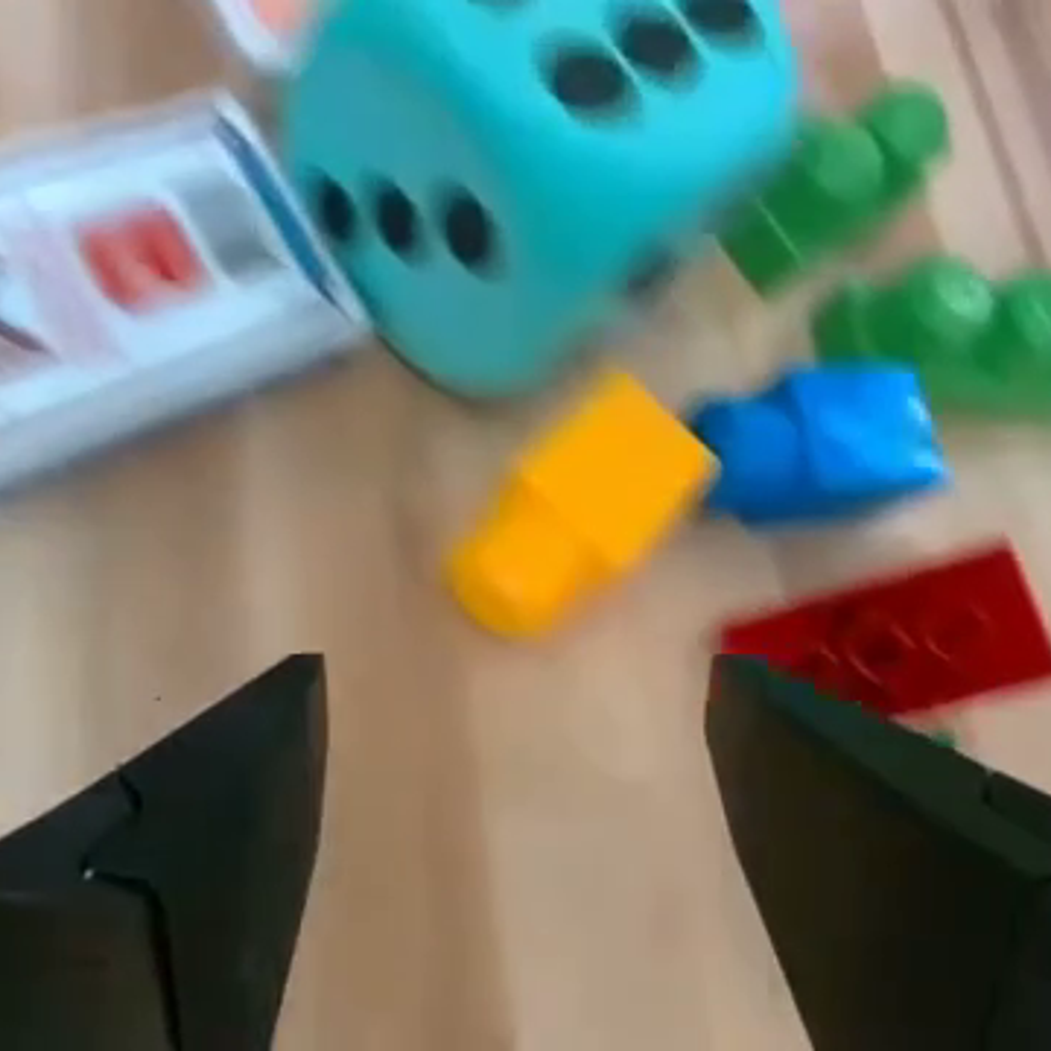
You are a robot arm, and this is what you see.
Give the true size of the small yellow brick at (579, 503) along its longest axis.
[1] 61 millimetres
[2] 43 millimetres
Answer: [1] 61 millimetres
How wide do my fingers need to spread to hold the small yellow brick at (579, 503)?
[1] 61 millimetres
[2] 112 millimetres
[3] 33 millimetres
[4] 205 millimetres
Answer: [3] 33 millimetres
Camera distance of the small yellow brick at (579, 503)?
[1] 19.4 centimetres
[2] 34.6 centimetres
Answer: [1] 19.4 centimetres
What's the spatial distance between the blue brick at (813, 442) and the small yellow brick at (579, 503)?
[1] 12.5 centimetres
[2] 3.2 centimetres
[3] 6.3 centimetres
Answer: [3] 6.3 centimetres
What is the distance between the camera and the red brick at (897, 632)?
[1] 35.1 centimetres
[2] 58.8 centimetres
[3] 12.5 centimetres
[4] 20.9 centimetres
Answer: [4] 20.9 centimetres
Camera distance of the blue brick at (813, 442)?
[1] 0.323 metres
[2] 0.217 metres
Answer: [2] 0.217 metres
